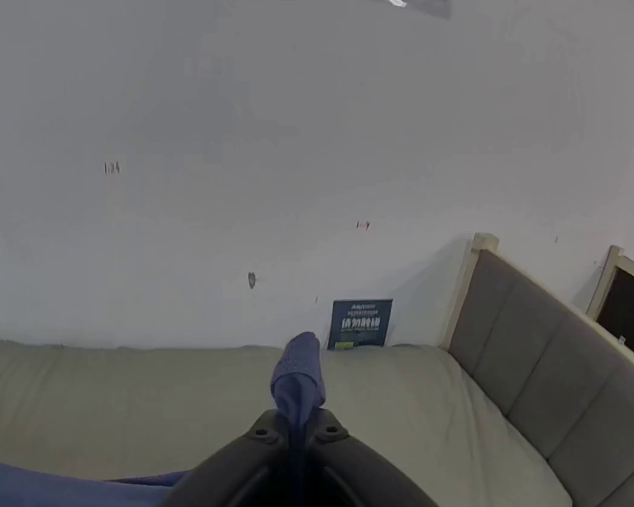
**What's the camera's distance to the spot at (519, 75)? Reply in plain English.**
The distance between the lens and the spot at (519, 75) is 0.788 m.

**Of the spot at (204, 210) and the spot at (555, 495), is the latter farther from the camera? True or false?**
False

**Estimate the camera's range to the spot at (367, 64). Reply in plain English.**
The depth at the spot at (367, 64) is 0.720 m.

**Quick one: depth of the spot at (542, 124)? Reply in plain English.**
In this image, the depth of the spot at (542, 124) is roughly 0.858 m.

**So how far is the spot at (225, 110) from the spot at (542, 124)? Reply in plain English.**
As the crow flies, the spot at (225, 110) to the spot at (542, 124) is 0.905 m.

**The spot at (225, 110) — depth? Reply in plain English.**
From the viewpoint of this photo, the spot at (225, 110) is 0.701 m away.

